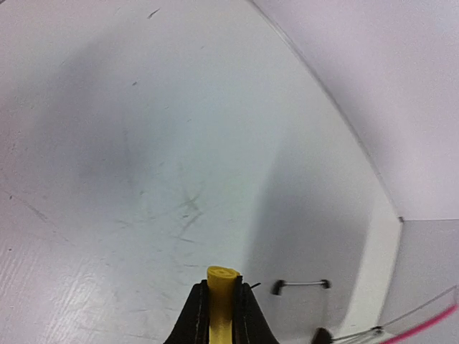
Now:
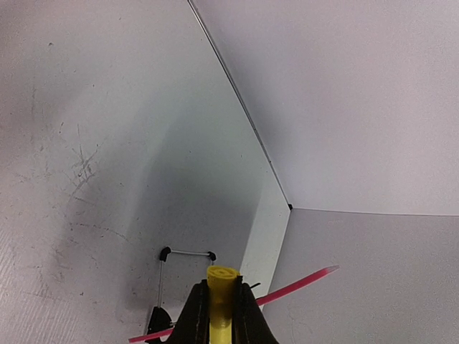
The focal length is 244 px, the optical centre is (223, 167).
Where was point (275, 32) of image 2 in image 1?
[362, 34]
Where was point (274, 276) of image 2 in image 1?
[387, 298]
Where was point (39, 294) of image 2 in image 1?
[142, 336]
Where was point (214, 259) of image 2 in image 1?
[328, 286]
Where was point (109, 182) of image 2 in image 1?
[218, 219]
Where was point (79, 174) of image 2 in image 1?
[185, 215]
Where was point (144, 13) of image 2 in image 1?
[226, 38]
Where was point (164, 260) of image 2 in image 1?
[278, 294]
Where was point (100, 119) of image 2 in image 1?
[202, 154]
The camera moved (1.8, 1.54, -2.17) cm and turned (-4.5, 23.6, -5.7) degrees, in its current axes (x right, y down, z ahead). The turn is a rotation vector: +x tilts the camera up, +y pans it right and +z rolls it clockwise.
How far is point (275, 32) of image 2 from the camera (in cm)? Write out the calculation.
Match in image 1: (362, 34)
Lens distortion: too large to triangulate
Depth ≈ 44.5 cm
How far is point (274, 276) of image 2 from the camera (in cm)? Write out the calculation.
Match in image 1: (387, 298)
Lens distortion: too large to triangulate
Depth ≈ 82.8 cm
